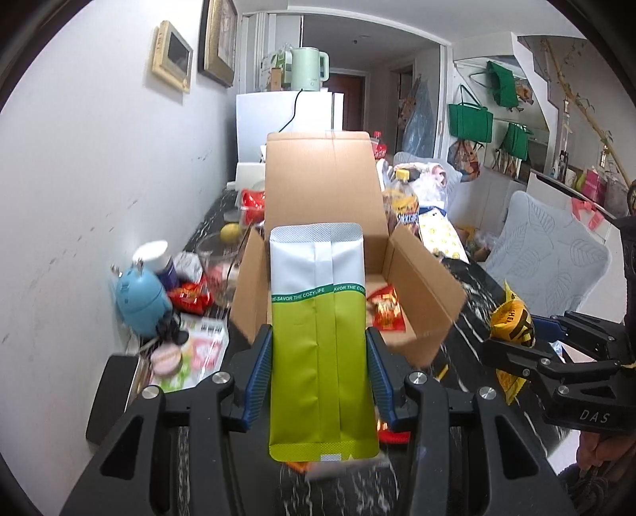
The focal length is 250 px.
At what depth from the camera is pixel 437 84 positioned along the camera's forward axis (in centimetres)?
149.9

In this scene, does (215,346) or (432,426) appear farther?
(215,346)

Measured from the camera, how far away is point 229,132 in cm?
110.0

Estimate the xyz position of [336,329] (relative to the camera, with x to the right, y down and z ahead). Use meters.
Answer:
(0.009, 0.029, 0.112)

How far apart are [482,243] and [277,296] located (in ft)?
6.84

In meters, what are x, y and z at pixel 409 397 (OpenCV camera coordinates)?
(0.032, 0.045, 0.071)

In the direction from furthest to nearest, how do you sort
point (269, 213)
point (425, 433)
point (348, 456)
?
1. point (269, 213)
2. point (348, 456)
3. point (425, 433)

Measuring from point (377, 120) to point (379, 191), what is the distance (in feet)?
11.26

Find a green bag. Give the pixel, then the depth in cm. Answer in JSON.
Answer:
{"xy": [318, 337], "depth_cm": 11.1}

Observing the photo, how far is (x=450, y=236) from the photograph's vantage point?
0.56m

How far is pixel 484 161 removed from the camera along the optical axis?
1.86m

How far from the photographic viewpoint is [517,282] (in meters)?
0.59

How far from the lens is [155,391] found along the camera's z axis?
6.3cm

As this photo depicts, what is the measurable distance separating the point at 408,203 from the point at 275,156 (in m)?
0.30

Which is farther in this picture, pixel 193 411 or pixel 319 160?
pixel 319 160

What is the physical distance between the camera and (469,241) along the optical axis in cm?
182.1

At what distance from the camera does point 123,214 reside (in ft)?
1.04

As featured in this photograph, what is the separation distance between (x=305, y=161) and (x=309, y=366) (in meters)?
0.44
